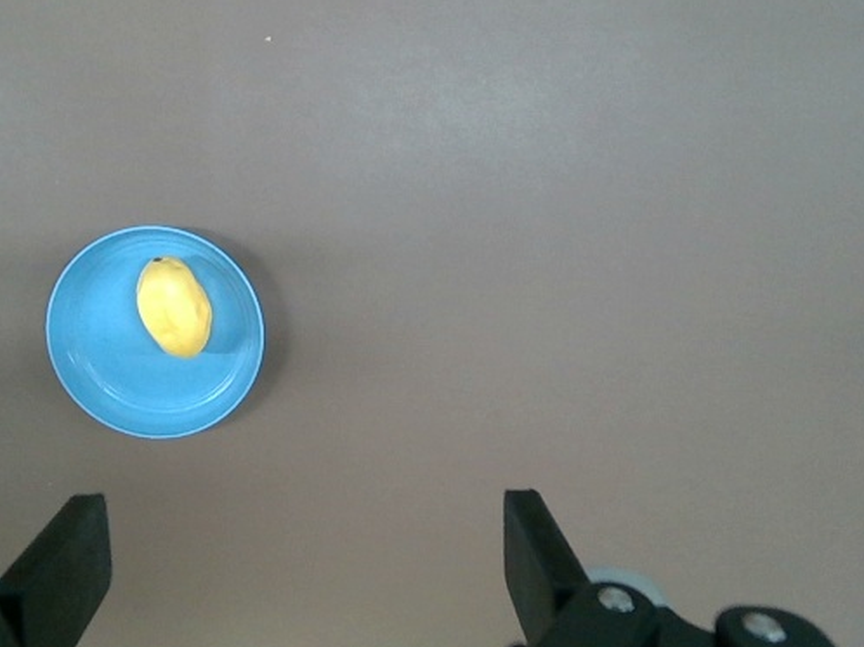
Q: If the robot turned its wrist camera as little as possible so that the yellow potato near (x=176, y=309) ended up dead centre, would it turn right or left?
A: left
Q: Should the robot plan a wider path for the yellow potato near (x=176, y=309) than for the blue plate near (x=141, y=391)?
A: no
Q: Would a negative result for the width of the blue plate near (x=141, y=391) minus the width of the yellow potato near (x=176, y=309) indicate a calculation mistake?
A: yes
